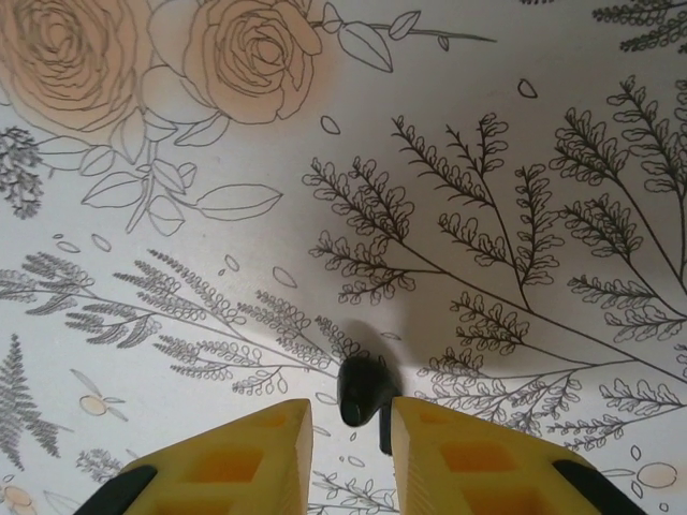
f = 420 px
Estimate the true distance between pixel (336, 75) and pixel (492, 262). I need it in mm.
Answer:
50 millimeters
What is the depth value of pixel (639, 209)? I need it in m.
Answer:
0.082 meters
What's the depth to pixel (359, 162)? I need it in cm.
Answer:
8.7 centimeters
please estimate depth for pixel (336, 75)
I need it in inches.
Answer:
3.2 inches
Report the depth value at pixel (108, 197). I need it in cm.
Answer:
10.0 centimeters
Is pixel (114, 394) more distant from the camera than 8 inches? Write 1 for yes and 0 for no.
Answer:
0
